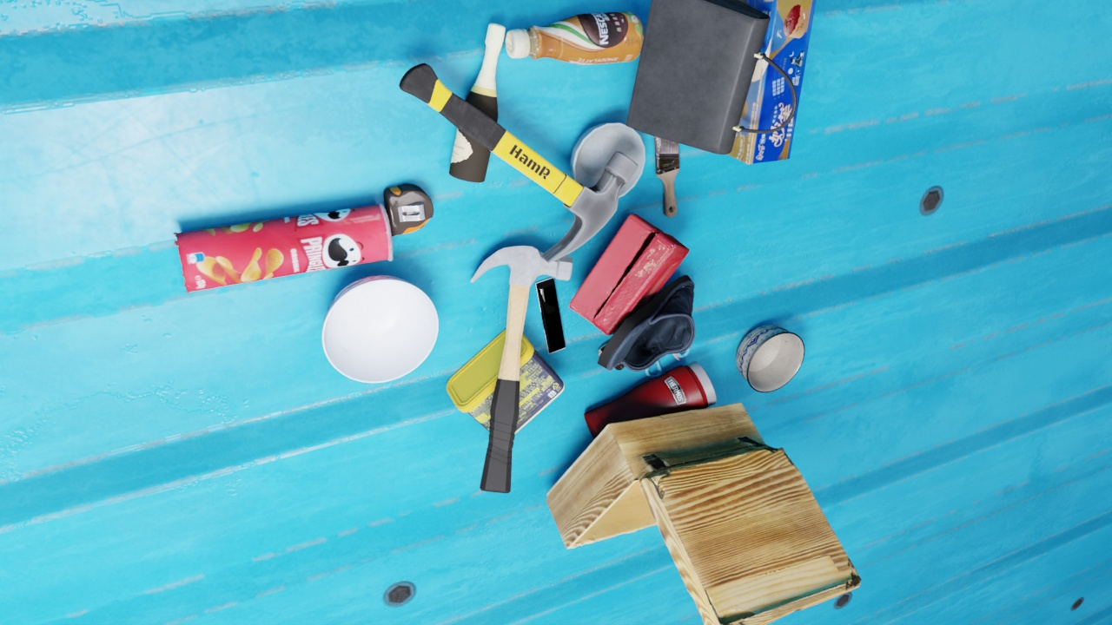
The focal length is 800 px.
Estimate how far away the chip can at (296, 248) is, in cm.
92.8
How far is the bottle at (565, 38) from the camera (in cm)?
95.9
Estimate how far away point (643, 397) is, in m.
1.237
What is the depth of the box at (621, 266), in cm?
109.6
